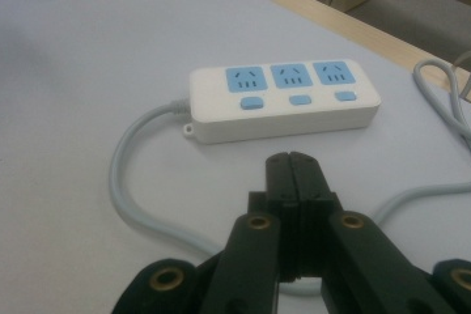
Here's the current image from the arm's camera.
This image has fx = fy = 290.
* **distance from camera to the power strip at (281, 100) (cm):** 24.3
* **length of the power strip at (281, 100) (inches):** 6.4
